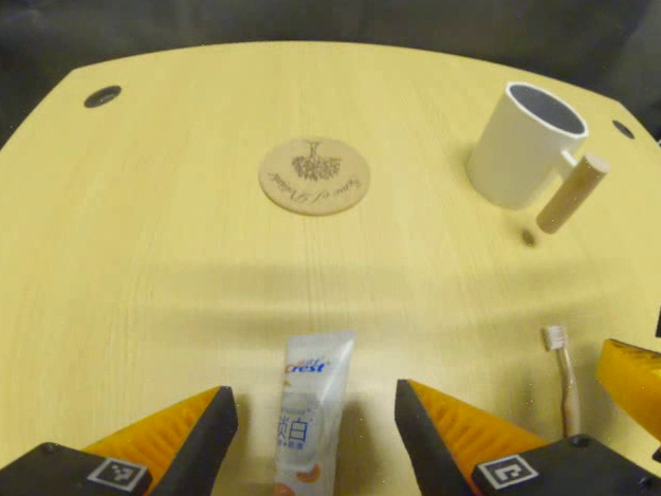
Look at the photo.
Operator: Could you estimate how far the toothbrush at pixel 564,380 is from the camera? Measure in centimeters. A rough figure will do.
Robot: Estimated at 20 centimeters.
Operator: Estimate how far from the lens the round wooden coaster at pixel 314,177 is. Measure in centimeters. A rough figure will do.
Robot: Somewhere near 29 centimeters.
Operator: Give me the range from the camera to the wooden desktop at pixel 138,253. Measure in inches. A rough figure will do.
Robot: That's 9 inches.
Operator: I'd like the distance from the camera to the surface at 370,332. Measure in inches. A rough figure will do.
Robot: 8 inches, roughly.
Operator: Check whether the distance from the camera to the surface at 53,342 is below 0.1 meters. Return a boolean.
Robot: false
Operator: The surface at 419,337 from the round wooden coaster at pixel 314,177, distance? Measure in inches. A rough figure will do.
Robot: Roughly 7 inches in a straight line.
